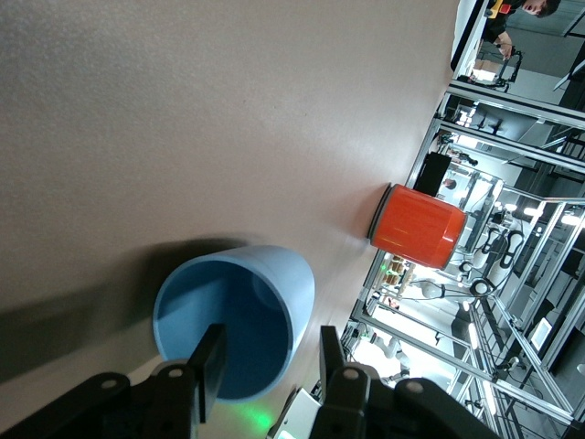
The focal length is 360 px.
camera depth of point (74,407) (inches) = 3.9
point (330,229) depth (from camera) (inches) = 19.4
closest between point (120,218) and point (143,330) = point (120,218)
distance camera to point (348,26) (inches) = 10.9
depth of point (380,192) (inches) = 32.9
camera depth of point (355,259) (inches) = 34.7
